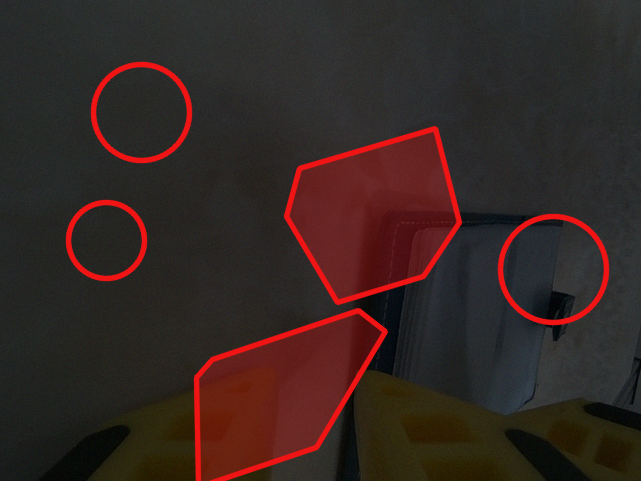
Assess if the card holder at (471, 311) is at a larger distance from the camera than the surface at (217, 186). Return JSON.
{"value": true}

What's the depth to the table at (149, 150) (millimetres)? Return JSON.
{"value_mm": 68}

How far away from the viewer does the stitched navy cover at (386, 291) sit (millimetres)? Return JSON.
{"value_mm": 111}

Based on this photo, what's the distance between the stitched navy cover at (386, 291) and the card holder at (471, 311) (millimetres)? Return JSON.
{"value_mm": 46}

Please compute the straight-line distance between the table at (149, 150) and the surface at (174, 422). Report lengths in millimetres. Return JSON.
{"value_mm": 47}

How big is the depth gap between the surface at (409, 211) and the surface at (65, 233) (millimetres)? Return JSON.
{"value_mm": 55}

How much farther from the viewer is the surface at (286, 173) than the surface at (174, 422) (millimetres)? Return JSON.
{"value_mm": 21}

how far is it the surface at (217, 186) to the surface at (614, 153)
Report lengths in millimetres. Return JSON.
{"value_mm": 320}

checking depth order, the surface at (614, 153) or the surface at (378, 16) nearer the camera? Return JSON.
{"value": "surface at (378, 16)"}

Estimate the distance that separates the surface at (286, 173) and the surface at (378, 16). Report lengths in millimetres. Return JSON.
{"value_mm": 49}

